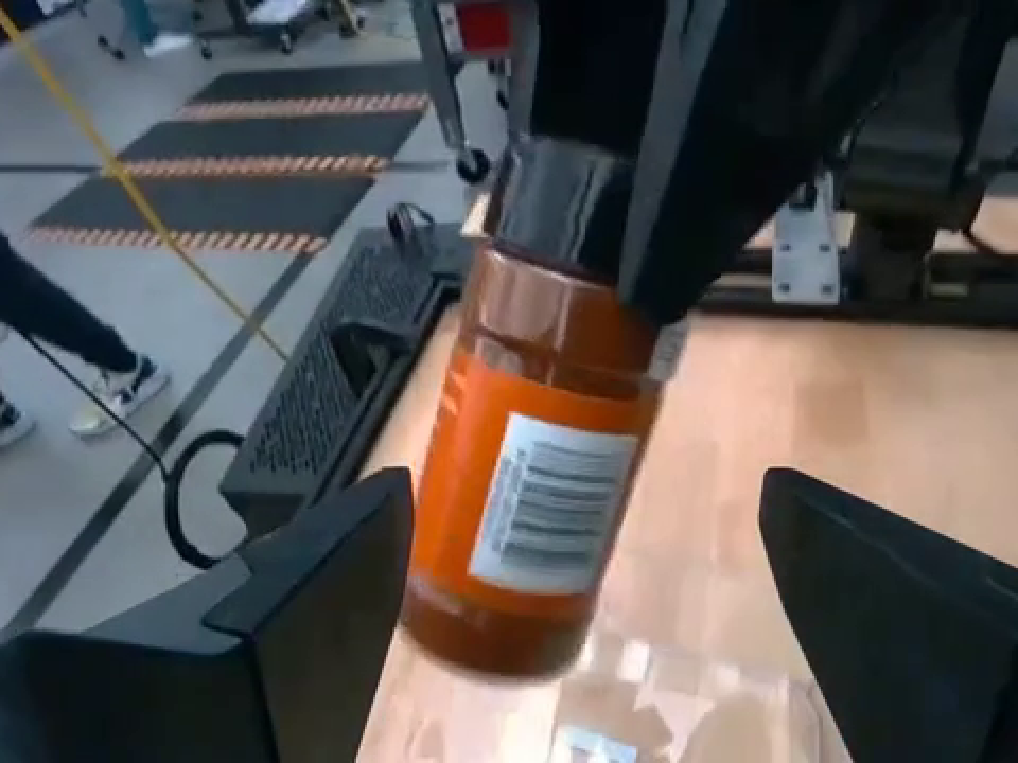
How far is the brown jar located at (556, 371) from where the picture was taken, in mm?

120 millimetres

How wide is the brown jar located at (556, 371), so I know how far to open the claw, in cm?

3.9 centimetres

